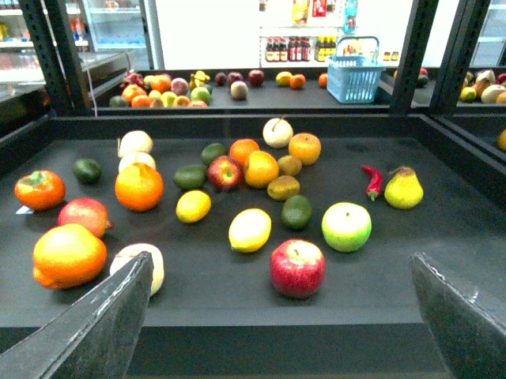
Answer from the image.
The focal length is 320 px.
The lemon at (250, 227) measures 2.9 inches across.
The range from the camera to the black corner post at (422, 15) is 39.3 inches.
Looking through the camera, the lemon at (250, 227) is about 21.9 inches away.
